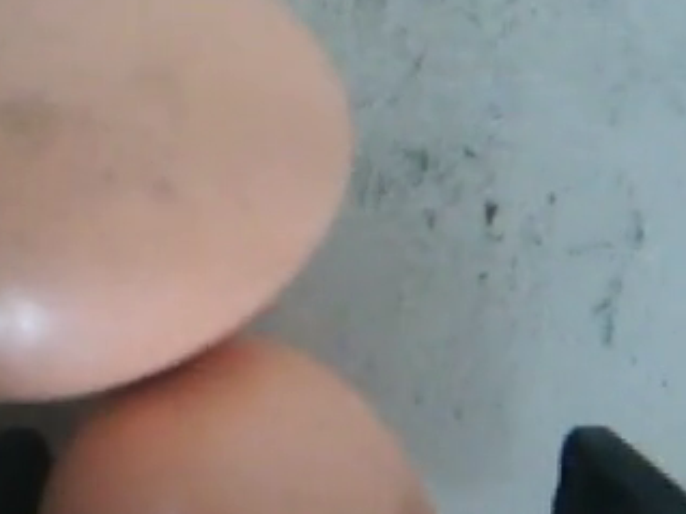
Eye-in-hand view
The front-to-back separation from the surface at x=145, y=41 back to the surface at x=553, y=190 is 4.5 cm.
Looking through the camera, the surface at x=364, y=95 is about 12.0 cm away.
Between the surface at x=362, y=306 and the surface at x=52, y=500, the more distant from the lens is the surface at x=362, y=306.
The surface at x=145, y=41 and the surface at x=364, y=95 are 4.1 cm apart.
